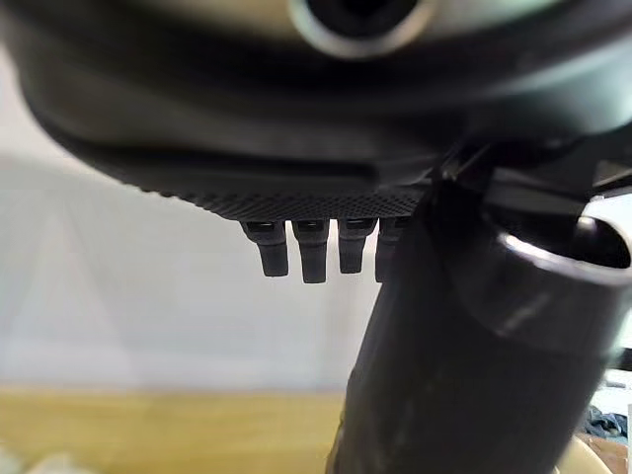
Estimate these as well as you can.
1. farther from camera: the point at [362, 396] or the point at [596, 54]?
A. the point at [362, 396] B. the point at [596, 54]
A
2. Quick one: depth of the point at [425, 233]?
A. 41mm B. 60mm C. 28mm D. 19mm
B
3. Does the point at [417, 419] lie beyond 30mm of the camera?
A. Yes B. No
A
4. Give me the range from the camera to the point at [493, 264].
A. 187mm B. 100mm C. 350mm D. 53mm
D
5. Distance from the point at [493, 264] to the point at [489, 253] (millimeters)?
2mm
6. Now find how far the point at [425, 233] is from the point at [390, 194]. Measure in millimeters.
15mm
